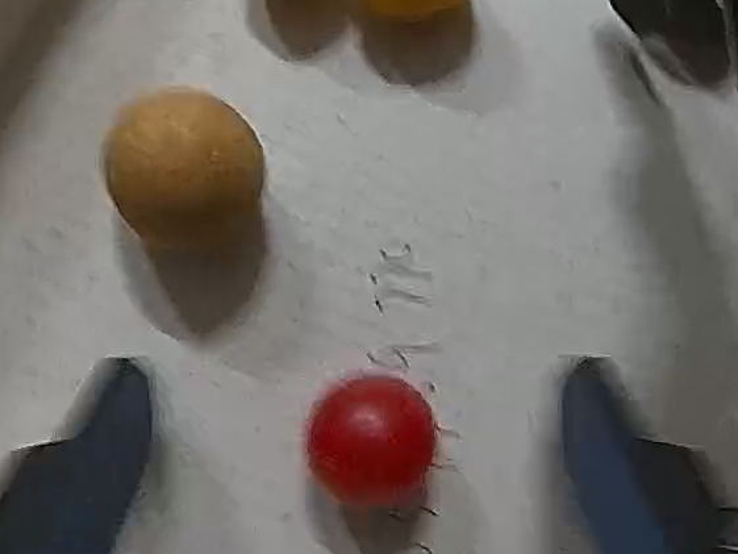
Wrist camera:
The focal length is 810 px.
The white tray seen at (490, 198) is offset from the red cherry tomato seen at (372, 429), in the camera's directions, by 2.1 centimeters to the right, 3.2 centimeters up and 3.0 centimeters forward.
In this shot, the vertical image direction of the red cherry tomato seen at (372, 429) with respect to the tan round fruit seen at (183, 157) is down.
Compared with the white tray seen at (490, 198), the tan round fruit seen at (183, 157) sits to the left in the photo.
